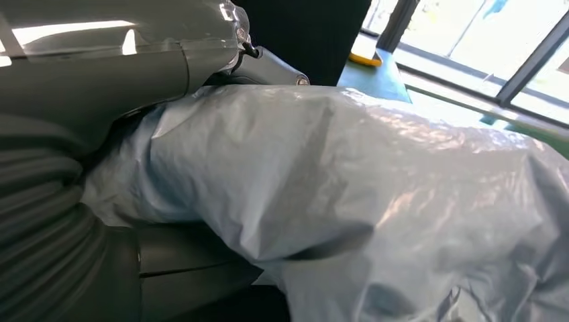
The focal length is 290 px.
The camera sees the spot at (343, 41) at a depth of twenty-eight centimetres.
